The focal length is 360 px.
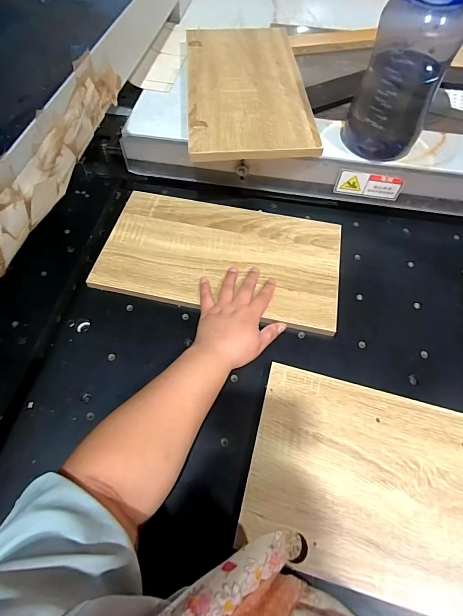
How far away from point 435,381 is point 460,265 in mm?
209

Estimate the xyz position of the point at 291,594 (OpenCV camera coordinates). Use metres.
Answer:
(0.043, 0.207, 0.292)

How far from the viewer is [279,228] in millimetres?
581

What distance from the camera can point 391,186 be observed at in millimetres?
550

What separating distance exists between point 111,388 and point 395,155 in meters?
0.523

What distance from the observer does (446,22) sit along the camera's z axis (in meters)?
0.386

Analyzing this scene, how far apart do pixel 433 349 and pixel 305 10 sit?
81.2cm

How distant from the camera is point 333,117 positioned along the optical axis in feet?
1.900

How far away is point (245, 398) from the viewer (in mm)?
469

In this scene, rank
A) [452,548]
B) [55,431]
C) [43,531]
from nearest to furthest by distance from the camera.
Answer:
[43,531] → [452,548] → [55,431]

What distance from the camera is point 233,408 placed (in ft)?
1.531

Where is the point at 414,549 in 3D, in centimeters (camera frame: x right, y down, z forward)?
(18.3, 23.8, 39.5)

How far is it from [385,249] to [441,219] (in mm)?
130

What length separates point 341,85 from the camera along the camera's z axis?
1.902 ft

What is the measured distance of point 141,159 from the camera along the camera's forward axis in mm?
585

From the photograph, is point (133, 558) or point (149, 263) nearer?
point (133, 558)

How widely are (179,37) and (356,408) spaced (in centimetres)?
75.6

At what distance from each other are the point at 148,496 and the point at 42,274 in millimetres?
370

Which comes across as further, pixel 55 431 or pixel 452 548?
pixel 55 431

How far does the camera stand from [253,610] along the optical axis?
256 mm

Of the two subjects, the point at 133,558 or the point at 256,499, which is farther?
the point at 256,499

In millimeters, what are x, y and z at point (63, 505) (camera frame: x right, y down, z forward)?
(-128, 148, 291)

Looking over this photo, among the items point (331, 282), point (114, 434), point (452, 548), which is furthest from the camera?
point (331, 282)
